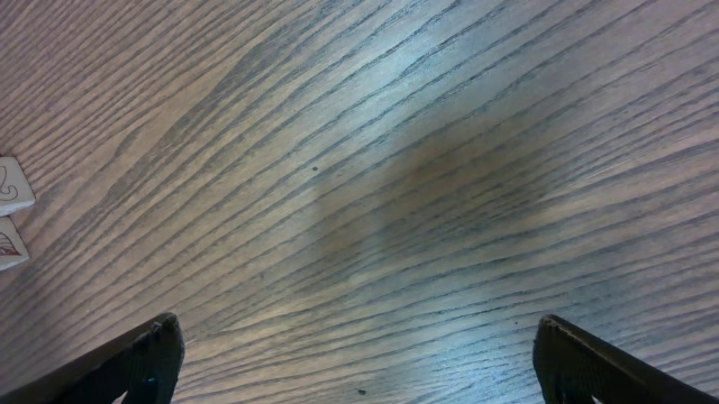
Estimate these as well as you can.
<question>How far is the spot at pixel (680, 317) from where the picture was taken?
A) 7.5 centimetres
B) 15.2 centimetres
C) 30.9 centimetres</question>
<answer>B</answer>
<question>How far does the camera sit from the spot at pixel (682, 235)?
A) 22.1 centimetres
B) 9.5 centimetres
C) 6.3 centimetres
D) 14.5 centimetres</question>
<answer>D</answer>
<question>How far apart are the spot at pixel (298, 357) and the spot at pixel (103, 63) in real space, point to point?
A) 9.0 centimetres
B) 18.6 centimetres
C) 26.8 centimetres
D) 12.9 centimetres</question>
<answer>B</answer>
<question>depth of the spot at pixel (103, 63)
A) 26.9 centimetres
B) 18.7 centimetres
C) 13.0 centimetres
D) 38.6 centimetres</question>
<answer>B</answer>
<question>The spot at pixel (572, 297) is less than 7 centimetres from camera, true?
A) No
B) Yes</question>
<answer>A</answer>
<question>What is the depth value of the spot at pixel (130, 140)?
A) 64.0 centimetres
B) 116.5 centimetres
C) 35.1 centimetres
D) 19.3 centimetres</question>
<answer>D</answer>
